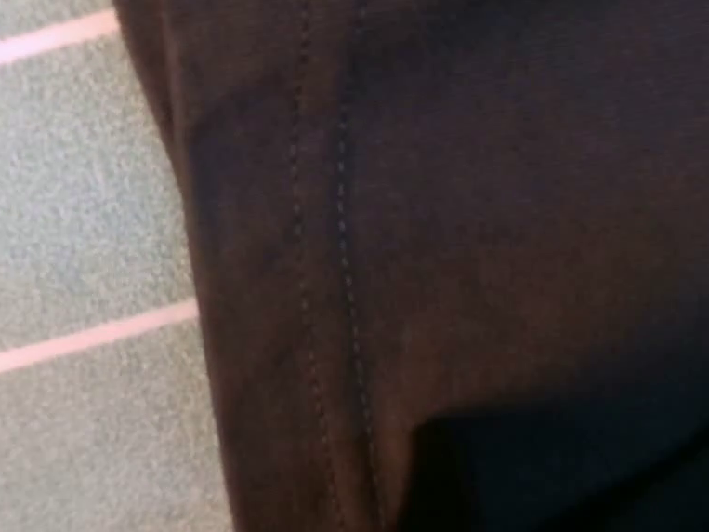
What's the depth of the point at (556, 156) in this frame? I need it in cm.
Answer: ~11.3 centimeters
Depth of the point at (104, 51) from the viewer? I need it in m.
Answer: ~0.107 meters
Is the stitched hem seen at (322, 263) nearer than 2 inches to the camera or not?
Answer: no
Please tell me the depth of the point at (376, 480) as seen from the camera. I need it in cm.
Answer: ~12.1 centimeters
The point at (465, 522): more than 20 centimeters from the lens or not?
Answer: no
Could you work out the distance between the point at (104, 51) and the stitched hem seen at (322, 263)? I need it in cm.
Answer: ~3.9 centimeters
